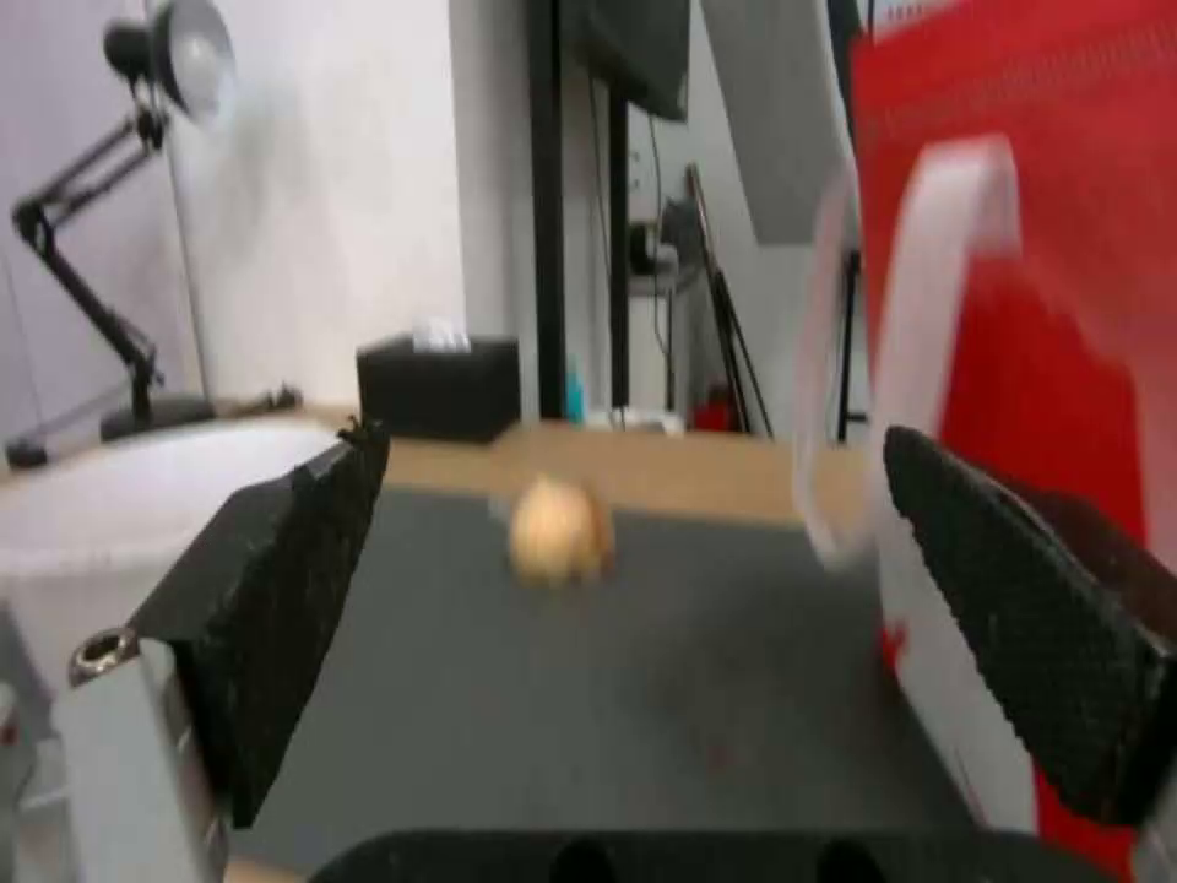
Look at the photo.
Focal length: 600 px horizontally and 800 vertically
- Looking at the picture, what's the actual width of the ball? Tell me briefly.
- About 9.0 centimeters.
- How far into the scene is the ball, counting from the camera? Tell me briefly.
- Roughly 49.1 centimeters from the viewpoint.
